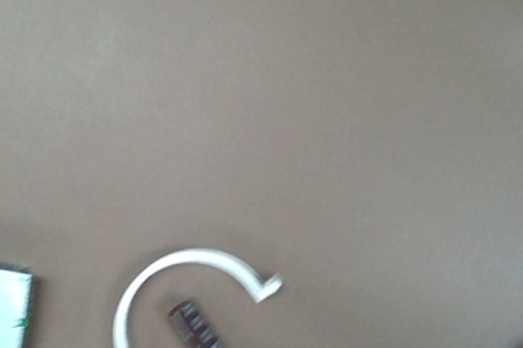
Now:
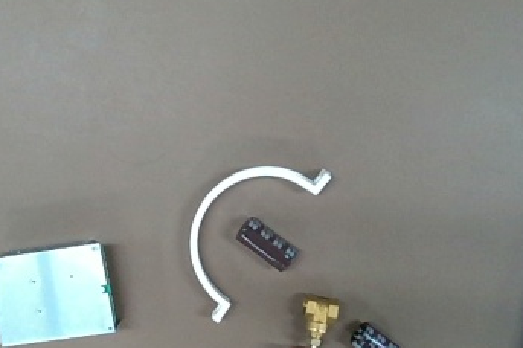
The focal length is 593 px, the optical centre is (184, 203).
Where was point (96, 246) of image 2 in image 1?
[26, 277]
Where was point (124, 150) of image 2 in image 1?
[86, 190]
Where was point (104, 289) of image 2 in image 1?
[19, 322]
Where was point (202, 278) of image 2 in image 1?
[120, 343]
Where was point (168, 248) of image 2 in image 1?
[97, 302]
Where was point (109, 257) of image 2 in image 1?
[35, 291]
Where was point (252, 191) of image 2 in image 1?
[198, 274]
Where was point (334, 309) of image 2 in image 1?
out of view
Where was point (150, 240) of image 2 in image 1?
[81, 288]
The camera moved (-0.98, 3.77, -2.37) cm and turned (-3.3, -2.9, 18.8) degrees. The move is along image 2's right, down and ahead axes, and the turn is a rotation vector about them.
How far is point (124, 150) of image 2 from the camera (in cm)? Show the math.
Match in image 1: (86, 190)
Lens distortion: small
Corrected for the turn = (86, 190) rotated by (3.3, 2.9, -18.8) degrees = (111, 184)
Parallax in y = 184 - 150 = 34 px
Pixels from centre = 184 - 203 = -19 px
Depth = (focal length × move down - pixels from centre × move ahead) / parallax = (593 × 3.77 - (-19) × (-2.37)) / 34 = (2235.61 - 45.03) / 34 = 2190.58 / 34 = 64.4 cm
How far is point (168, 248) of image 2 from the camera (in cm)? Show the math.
Match in image 1: (97, 302)
Lens distortion: small
Corrected for the turn = (97, 302) rotated by (3.3, 2.9, -18.8) degrees = (158, 285)
Parallax in y = 285 - 248 = 37 px
Pixels from centre = 285 - 203 = 82 px
Depth = (focal length × move down - pixels from centre × move ahead) / parallax = (593 × 3.77 - 82 × (-2.37)) / 37 = (2235.61 - (-194.34)) / 37 = 2429.95 / 37 = 65.7 cm
